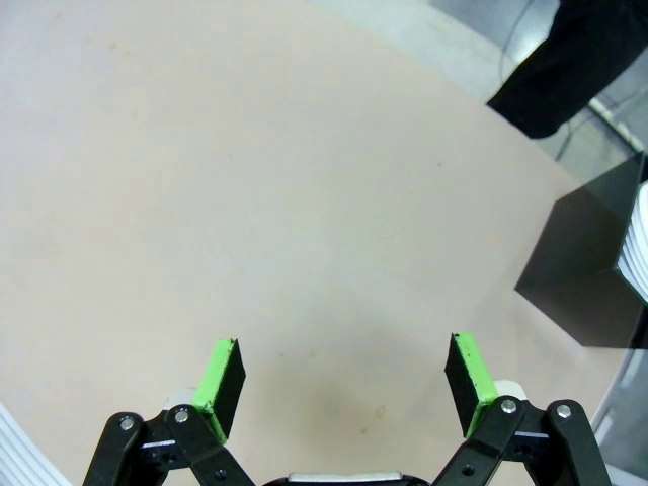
### What's the as-the-crow-flies distance from the surface at 452,285 to the surface at 141,190?
0.312 metres

### From where this photo was taken, how far away is the surface at 141,190?
0.330 metres

### what depth is the surface at 455,441 at
0.294 metres

### Please report the distance between the lens and the surface at 288,233.
0.326 metres

